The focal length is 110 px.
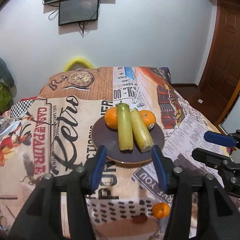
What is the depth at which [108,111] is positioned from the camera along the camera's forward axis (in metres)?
0.307

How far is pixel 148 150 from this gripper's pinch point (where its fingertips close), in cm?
14.6

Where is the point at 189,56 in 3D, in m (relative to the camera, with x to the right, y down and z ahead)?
(1.109, -1.042, 1.385)

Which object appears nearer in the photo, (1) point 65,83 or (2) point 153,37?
(1) point 65,83

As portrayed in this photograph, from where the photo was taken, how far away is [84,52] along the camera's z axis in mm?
1033

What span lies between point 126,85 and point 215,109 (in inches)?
72.98

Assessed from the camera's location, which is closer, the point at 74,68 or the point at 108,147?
the point at 108,147

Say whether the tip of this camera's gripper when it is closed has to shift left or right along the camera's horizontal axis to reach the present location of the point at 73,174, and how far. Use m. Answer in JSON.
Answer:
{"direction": "left", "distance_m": 0.046}

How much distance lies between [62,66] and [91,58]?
1.140 feet

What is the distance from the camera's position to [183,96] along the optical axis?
159.7 cm

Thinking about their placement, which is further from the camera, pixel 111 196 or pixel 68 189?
pixel 111 196

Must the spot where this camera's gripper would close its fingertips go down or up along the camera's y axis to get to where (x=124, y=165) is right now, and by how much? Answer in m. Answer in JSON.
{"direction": "down", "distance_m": 0.071}

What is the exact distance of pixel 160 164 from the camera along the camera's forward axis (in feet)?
0.276

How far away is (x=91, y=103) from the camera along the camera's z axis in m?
0.401

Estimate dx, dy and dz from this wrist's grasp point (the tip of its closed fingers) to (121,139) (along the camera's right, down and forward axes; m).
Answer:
(-0.008, 0.009, 0.121)

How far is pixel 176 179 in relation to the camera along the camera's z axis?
6.6cm

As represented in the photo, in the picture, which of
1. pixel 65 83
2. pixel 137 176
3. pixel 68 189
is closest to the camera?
pixel 68 189

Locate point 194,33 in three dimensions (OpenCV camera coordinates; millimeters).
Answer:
(1116, -1358, 1074)

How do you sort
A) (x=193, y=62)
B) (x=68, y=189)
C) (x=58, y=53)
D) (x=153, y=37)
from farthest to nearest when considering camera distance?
(x=193, y=62) > (x=153, y=37) > (x=58, y=53) > (x=68, y=189)

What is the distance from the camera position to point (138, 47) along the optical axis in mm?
1153

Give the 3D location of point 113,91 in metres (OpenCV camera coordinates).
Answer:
(-0.027, -0.121, 0.466)

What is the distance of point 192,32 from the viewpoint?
1070mm

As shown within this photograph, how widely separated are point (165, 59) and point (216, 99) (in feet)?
3.834

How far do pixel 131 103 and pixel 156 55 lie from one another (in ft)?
4.156

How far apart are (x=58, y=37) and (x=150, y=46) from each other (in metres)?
1.089

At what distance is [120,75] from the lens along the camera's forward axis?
537 millimetres

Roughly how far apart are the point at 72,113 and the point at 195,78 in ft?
7.583
